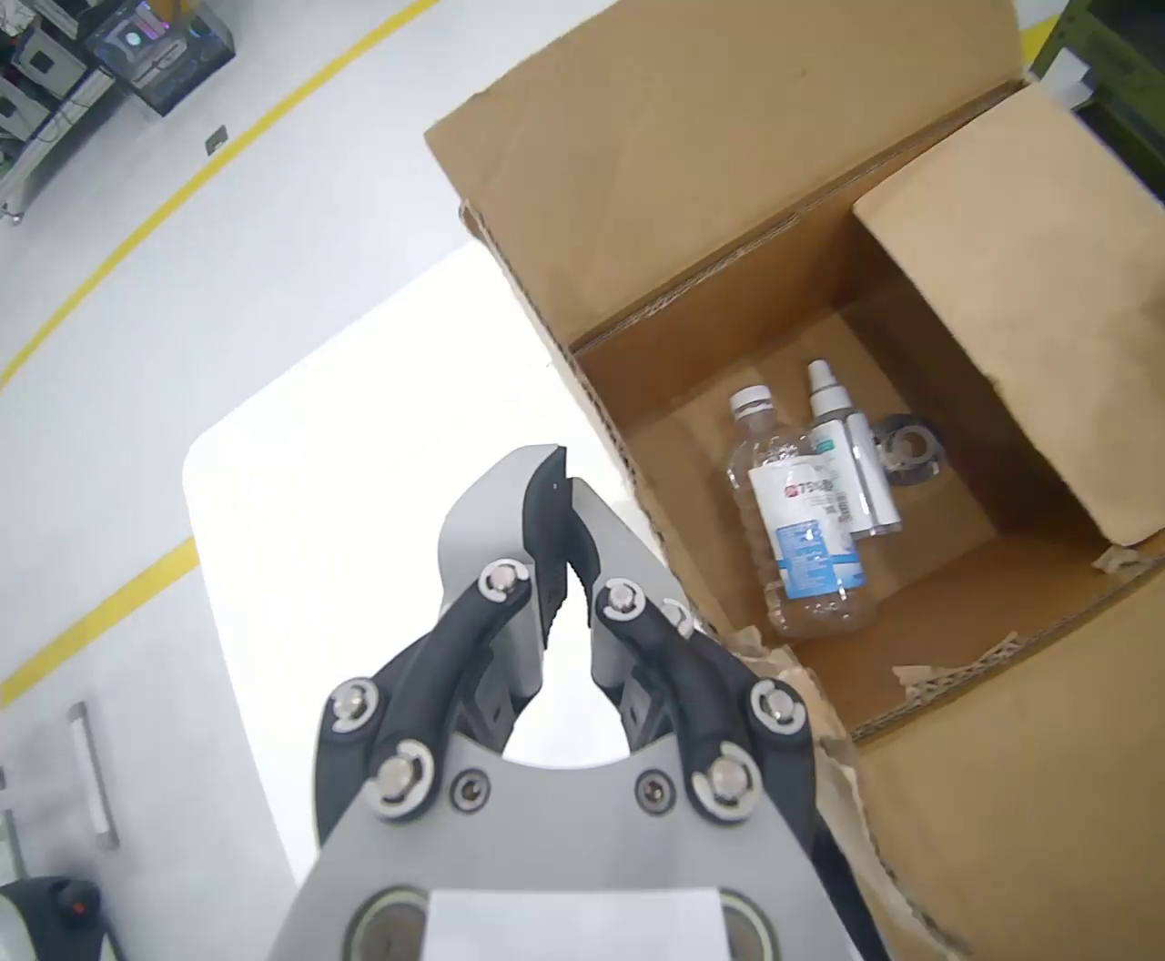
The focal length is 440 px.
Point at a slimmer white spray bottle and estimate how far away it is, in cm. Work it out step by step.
Pixel: (843, 439)
Edge pixels: (815, 360), (874, 534)
Size in the image = √((874 - 815)² + (534 - 360)²) = 184 px
Actual size ≈ 13.9 cm
Depth = focal length × actual size / size in the image = 440 × 13.9 / 184 = 33.2 cm
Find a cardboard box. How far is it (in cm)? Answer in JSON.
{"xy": [714, 195], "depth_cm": 21.8}
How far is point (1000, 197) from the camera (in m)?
0.207
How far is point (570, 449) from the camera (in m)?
0.404
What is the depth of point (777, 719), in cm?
7.0
